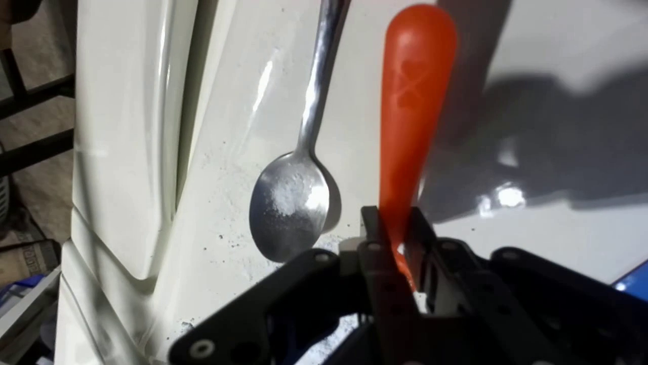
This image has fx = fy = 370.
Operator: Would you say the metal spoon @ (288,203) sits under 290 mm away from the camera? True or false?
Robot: true
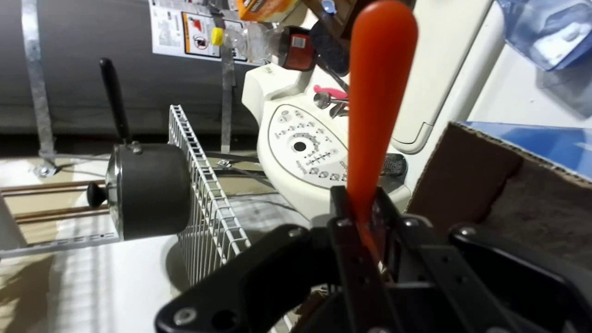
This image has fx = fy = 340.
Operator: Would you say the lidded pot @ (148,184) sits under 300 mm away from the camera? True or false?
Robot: false
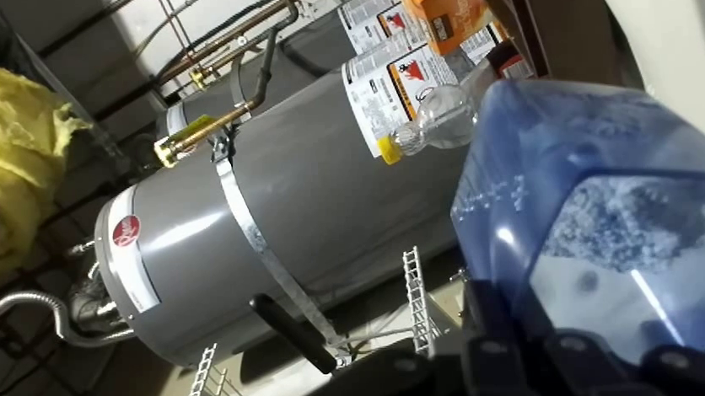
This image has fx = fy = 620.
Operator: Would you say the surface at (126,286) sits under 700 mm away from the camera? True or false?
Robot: false
